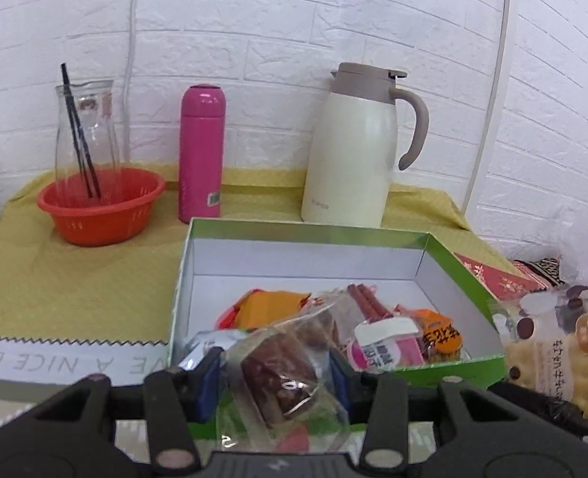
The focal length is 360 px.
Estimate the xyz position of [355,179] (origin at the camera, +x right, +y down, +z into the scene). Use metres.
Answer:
(0.089, -0.088, 0.508)

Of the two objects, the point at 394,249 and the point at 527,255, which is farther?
the point at 527,255

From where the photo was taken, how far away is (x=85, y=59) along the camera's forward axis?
0.44m

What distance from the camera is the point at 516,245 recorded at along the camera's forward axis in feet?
2.69

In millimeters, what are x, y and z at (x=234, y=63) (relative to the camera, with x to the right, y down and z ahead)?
(-91, -277, 508)

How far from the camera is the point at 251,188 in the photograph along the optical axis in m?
0.59

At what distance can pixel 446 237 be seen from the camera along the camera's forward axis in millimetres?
606

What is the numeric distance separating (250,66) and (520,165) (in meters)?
0.64

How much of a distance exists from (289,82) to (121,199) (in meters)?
0.32

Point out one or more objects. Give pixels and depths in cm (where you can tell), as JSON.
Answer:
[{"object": "glass carafe", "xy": [84, 137]}, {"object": "small clear-wrapped brown cake", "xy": [280, 381]}, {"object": "orange bowl", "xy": [101, 211], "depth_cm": 37.1}, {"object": "cream jug", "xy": [354, 147], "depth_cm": 49.2}, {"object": "tabletop", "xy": [32, 276], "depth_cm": 33.1}, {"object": "green box", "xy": [454, 265], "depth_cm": 36.6}]

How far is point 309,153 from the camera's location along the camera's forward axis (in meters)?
0.55

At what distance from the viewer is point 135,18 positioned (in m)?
0.43

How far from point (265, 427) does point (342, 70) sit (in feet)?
1.59

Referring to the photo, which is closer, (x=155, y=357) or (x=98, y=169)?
(x=155, y=357)

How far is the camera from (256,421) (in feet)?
0.40

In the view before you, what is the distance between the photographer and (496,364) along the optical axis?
0.22 metres

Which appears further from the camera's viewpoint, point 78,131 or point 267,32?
point 267,32

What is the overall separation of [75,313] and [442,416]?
33.2 centimetres
